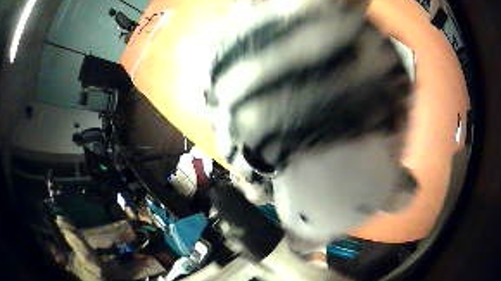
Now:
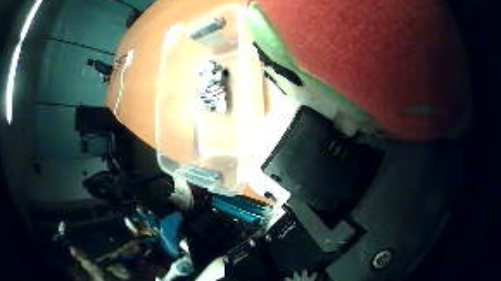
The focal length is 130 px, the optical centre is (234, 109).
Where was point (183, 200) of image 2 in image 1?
[185, 185]
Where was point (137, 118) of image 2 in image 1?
[163, 91]
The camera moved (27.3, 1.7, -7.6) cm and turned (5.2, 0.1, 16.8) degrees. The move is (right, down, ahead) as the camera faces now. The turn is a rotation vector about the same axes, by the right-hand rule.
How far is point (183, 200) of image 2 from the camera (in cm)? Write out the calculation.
In image 1: (185, 185)
Lens distortion: too large to triangulate
Depth ≈ 105.6 cm
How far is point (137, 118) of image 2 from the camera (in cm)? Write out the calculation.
In image 1: (163, 91)
Lens distortion: too large to triangulate
Depth ≈ 83.5 cm
